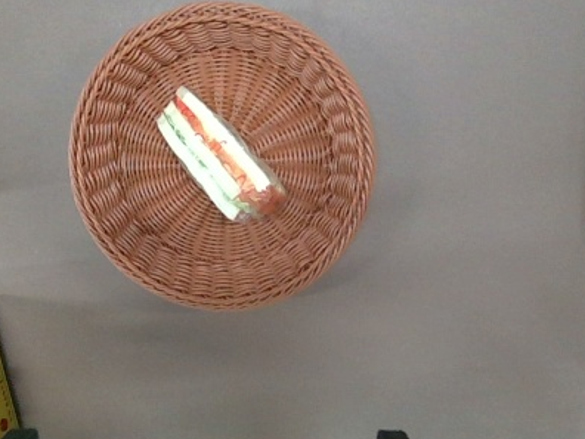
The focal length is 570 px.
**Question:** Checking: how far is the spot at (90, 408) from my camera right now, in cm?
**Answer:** 66.0

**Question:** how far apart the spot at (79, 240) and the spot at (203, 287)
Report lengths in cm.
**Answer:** 15.0

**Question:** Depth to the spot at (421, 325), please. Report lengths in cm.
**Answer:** 66.1

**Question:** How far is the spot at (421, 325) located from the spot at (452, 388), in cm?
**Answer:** 9.1

